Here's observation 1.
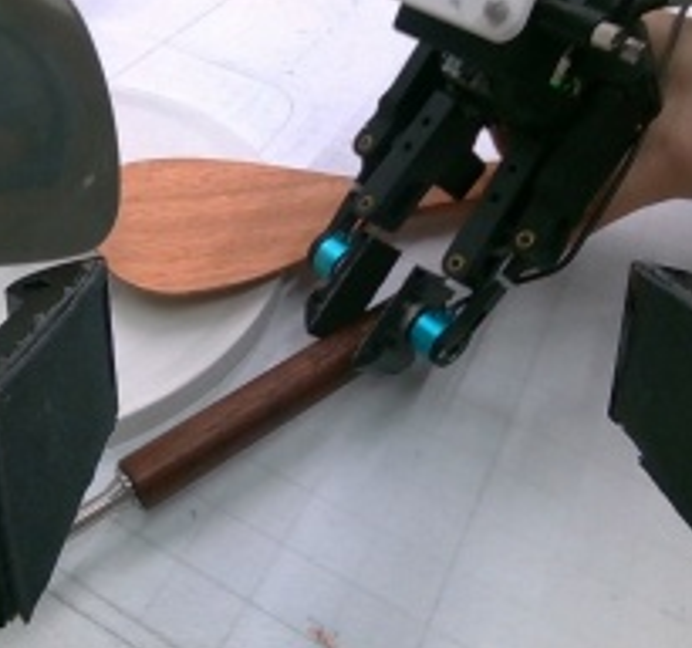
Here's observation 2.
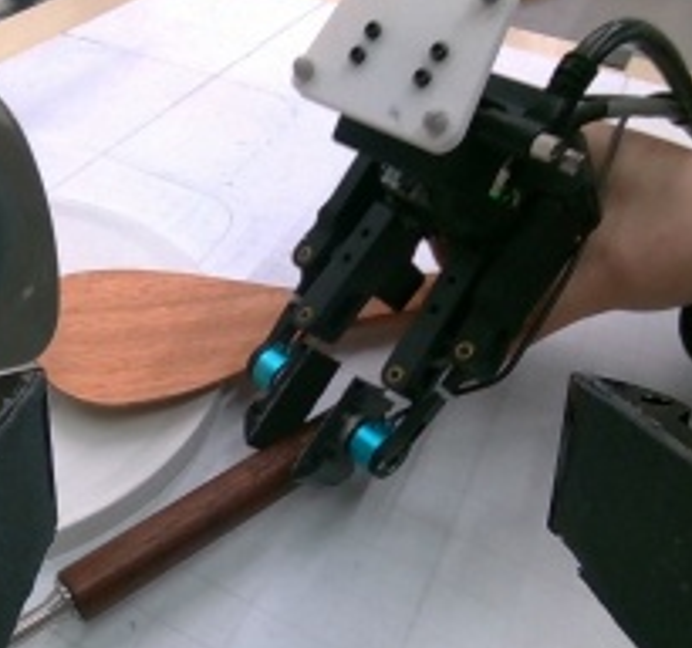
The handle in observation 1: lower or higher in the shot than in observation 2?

higher

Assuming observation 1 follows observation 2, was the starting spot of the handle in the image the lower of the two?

yes

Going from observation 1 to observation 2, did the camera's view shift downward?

no

